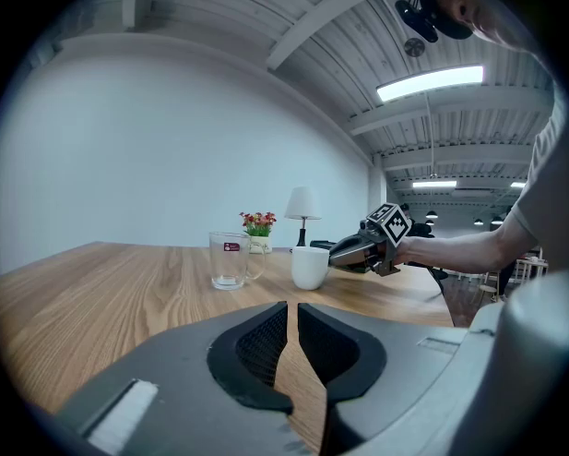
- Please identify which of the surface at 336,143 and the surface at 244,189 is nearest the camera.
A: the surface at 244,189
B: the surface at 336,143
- A
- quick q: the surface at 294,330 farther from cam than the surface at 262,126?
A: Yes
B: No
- B
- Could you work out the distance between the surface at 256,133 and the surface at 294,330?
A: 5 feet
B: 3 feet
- A
